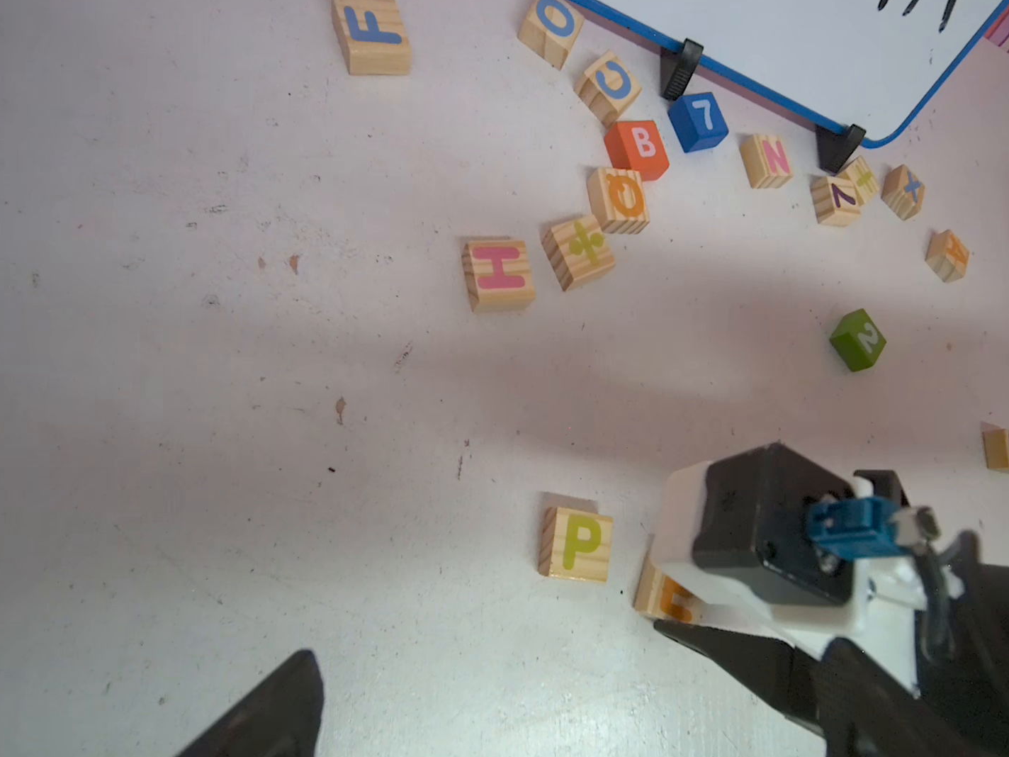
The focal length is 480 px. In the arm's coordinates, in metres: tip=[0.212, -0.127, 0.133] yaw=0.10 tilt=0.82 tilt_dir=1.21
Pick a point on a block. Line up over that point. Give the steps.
Block: pixel (375, 48)
Going straight down, the gripper lands at: (429, 605)
Error right in the image: about -0.042 m
Error up in the image: about 0.236 m
Image right, in the arm's axes = (cos(yaw), sin(yaw)) = (cos(0.10), sin(0.10)) = (0.995, 0.100)
Image up, in the arm's axes = (-sin(yaw), cos(yaw)) = (-0.100, 0.995)
Move = error right * image right + error up * image up = -0.042 * (0.995, 0.100) + 0.236 * (-0.100, 0.995) = (-0.065, 0.231) m
Goal = tip + move = (0.212, -0.127) + (-0.065, 0.231) = (0.147, 0.104) m
Length of the move = sqrt((-0.065)^2 + 0.231^2) = 0.240 m
Lined up already (within 0.02 m)? 0.240 >= 0.02, so no
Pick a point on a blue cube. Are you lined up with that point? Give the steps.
Blue cube: pixel (697, 119)
Going straight down, the gripper lands at: (429, 605)
Error right in the image: about 0.149 m
Error up in the image: about 0.267 m
Image right, in the arm's axes = (cos(yaw), sin(yaw)) = (cos(0.10), sin(0.10)) = (0.995, 0.100)
Image up, in the arm's axes = (-sin(yaw), cos(yaw)) = (-0.100, 0.995)
Move = error right * image right + error up * image up = 0.149 * (0.995, 0.100) + 0.267 * (-0.100, 0.995) = (0.122, 0.281) m
Goal = tip + move = (0.212, -0.127) + (0.122, 0.281) = (0.334, 0.154) m
Length of the move = sqrt(0.122^2 + 0.281^2) = 0.306 m
Lined up (within 0.02 m)? 0.306 >= 0.02, so no
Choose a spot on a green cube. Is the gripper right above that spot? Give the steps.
Green cube: pixel (857, 340)
Going straight down, the gripper lands at: (429, 605)
Error right in the image: about 0.277 m
Error up in the image: about 0.146 m
Image right, in the arm's axes = (cos(yaw), sin(yaw)) = (cos(0.10), sin(0.10)) = (0.995, 0.100)
Image up, in the arm's axes = (-sin(yaw), cos(yaw)) = (-0.100, 0.995)
Move = error right * image right + error up * image up = 0.277 * (0.995, 0.100) + 0.146 * (-0.100, 0.995) = (0.261, 0.173) m
Goal = tip + move = (0.212, -0.127) + (0.261, 0.173) = (0.473, 0.046) m
Length of the move = sqrt(0.261^2 + 0.173^2) = 0.313 m
Lined up (within 0.02 m)? 0.313 >= 0.02, so no
